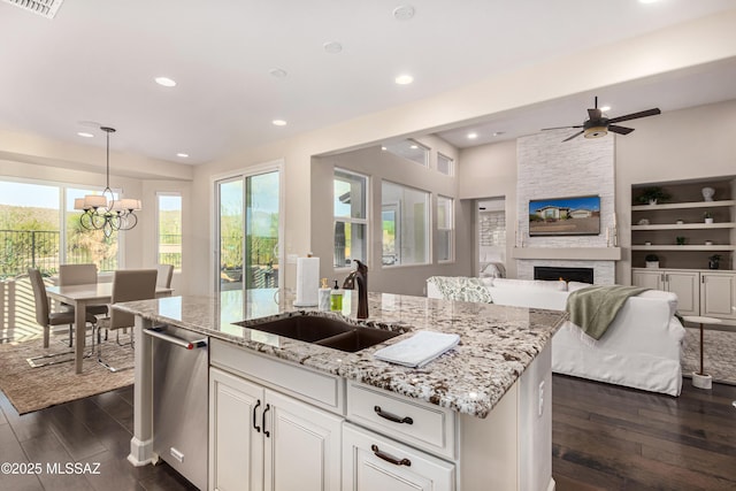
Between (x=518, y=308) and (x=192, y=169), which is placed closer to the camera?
(x=518, y=308)

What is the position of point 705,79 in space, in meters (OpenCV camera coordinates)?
(4.53, -2.22, 4.81)

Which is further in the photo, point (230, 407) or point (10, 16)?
point (10, 16)

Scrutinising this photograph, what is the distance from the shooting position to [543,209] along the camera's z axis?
7086 mm

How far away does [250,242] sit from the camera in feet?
18.5

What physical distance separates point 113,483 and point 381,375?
192 centimetres

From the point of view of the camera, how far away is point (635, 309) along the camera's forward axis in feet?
9.93

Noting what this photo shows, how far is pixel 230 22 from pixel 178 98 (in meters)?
1.53

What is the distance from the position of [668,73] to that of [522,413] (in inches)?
108

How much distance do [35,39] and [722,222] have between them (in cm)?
917

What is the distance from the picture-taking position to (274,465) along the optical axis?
55.3 inches

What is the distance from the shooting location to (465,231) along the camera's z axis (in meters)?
8.30

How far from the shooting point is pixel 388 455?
1.06 meters

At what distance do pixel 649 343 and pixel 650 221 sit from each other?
482 centimetres

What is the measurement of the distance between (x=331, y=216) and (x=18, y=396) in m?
3.50

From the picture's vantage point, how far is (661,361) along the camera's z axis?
294cm

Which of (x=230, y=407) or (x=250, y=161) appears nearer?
(x=230, y=407)

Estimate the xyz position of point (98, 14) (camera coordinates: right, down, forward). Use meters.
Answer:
(-1.73, -1.48, 2.30)

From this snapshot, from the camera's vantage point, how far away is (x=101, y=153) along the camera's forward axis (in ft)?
17.2

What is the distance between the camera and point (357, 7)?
2.27 m

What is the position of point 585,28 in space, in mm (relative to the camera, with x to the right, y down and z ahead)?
(1528, -1524, 2514)

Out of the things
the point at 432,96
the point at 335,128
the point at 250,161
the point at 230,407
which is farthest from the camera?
the point at 250,161

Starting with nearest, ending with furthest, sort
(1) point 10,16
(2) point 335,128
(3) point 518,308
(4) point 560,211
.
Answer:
(3) point 518,308
(1) point 10,16
(2) point 335,128
(4) point 560,211
